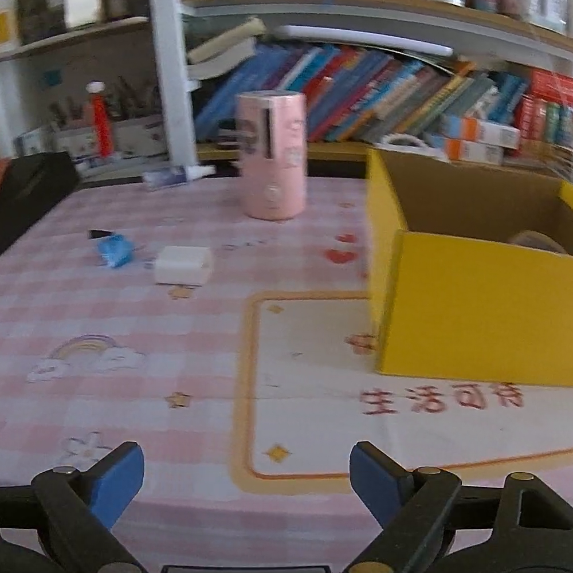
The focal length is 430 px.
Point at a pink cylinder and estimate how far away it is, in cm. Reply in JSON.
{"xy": [271, 156], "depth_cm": 47.8}
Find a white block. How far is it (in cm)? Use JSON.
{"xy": [184, 265], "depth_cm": 41.1}
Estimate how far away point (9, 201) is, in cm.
59.2
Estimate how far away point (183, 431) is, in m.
0.284
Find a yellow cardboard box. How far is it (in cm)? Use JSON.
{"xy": [506, 311], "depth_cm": 25.2}
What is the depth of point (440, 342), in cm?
28.1
